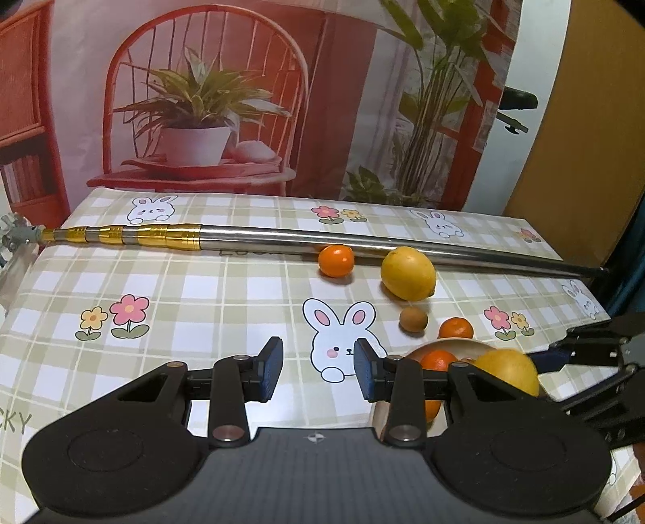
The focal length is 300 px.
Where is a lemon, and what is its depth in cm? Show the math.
Pixel: (408, 273)
Opposite edges: (398, 297), (420, 252)
Size in pixels = √((420 − 398)² + (297 − 252)²) = 50 px
True size ≈ 4.9 cm
Depth = focal length × true size / size in pixels = 300 × 4.9 / 50 = 29.4 cm
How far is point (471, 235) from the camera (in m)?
0.446
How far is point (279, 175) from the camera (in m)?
0.583
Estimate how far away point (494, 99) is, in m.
0.544
